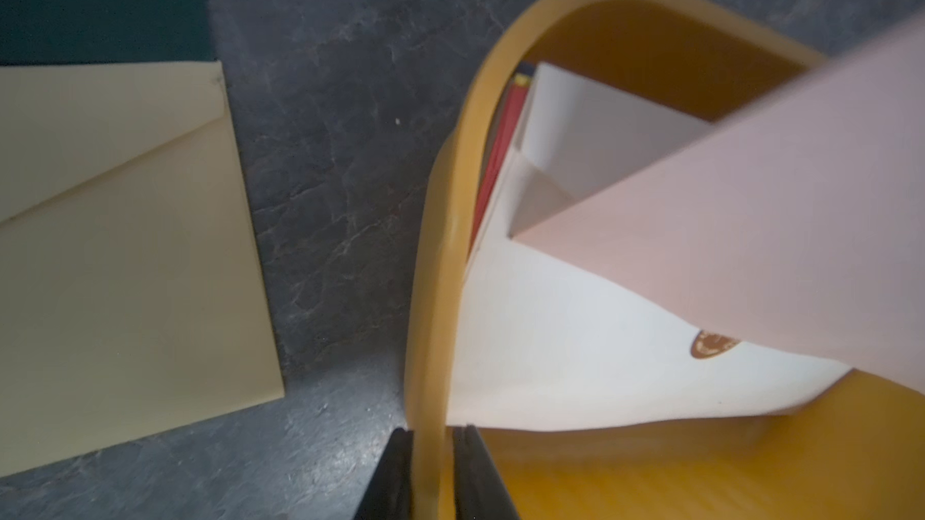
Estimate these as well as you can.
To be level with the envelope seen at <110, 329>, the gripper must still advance 23 millimetres.
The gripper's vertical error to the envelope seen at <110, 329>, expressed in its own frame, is 17 millimetres up.
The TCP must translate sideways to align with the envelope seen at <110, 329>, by 101 millimetres to the left.
